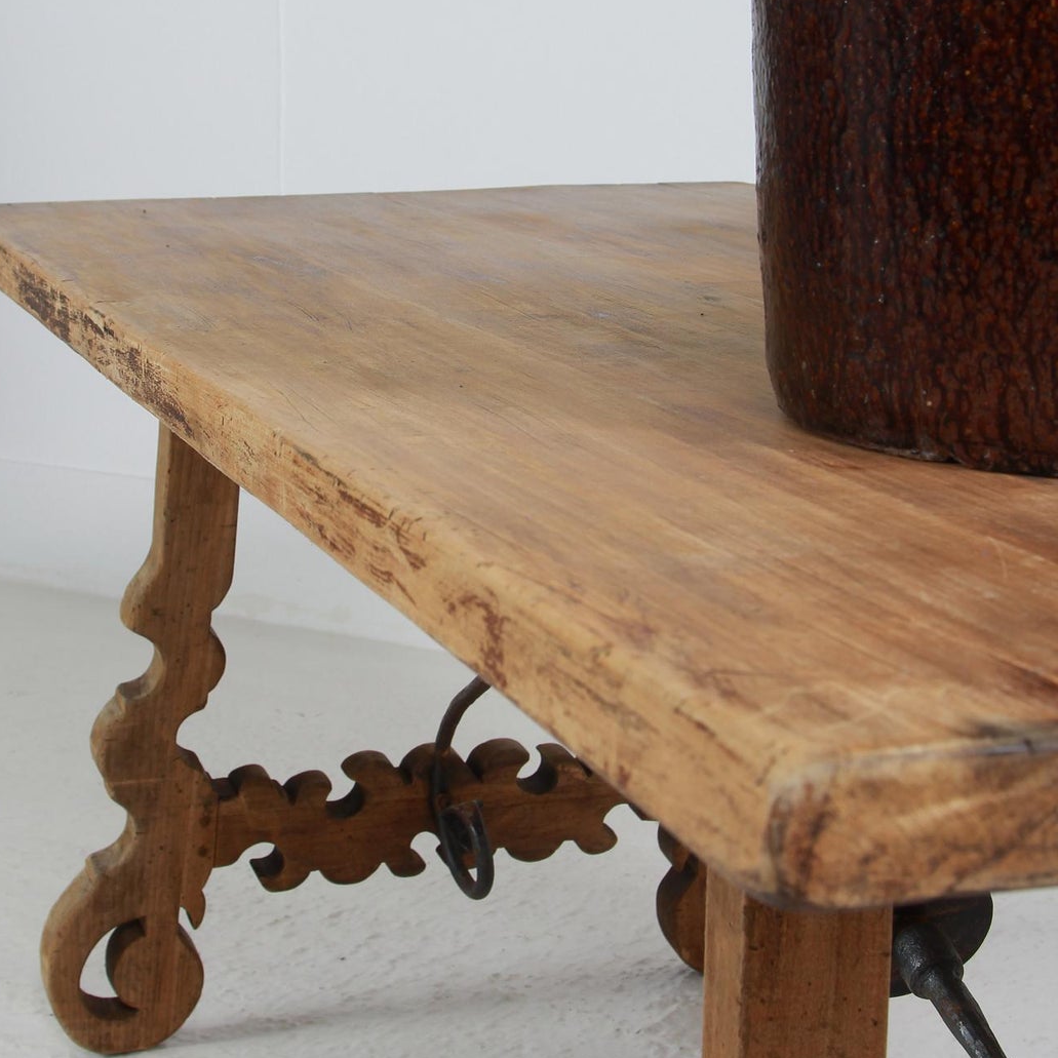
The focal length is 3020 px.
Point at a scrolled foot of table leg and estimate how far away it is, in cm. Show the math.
Location: (152, 780)
Endpoints: (113, 1052), (196, 454)
Size in the image = √((196 - 113)² + (1052 - 454)²) = 604 px
Physical size ≈ 42.0 cm
Depth = focal length × physical size / size in the image = 3020 × 42.0 / 604 = 210.0 cm
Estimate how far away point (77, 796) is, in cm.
262.6
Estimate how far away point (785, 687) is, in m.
1.066
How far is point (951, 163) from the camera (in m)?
1.227
